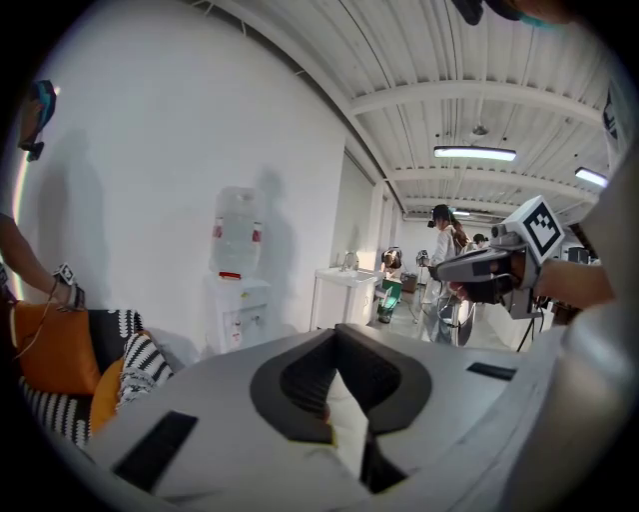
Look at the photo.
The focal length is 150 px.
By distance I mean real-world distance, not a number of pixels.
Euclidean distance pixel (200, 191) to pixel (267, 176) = 0.47 meters
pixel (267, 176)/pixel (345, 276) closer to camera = pixel (267, 176)
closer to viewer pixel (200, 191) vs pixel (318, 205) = pixel (200, 191)
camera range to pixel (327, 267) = 1.71 meters
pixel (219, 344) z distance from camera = 0.54 meters
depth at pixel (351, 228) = 2.35 meters
